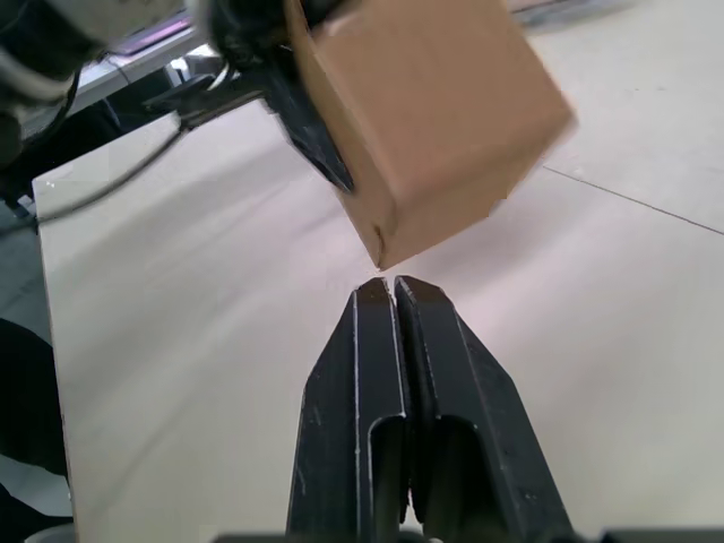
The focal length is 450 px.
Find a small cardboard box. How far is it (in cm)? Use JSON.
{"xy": [441, 108], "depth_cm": 12.4}
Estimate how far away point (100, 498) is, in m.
0.234
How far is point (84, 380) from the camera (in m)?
0.300
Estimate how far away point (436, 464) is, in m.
0.063
